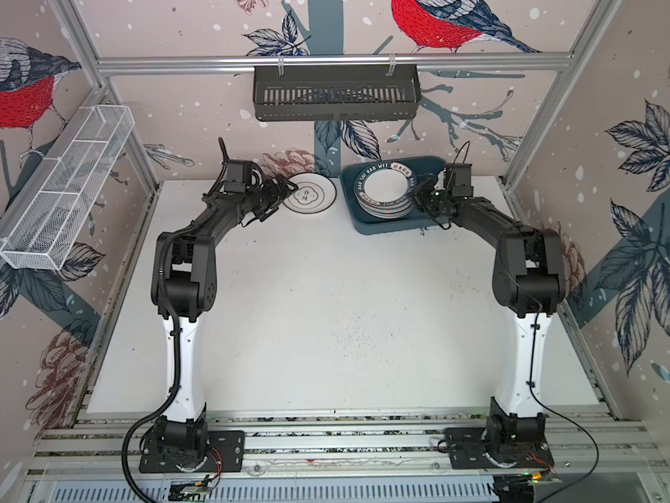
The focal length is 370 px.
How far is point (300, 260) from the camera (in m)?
1.046
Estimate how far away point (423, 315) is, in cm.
94.2
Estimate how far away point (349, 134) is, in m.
1.145
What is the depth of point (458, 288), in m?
0.979
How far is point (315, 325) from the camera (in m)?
0.917
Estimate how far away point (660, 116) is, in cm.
70.4
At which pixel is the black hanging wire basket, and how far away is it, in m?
(312, 93), 1.075 m
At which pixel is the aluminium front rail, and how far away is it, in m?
(280, 445), 0.756 m
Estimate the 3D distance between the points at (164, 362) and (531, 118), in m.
1.126
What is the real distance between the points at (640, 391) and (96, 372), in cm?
120.1
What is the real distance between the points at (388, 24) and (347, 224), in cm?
53.2
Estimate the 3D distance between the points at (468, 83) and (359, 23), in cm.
34.4
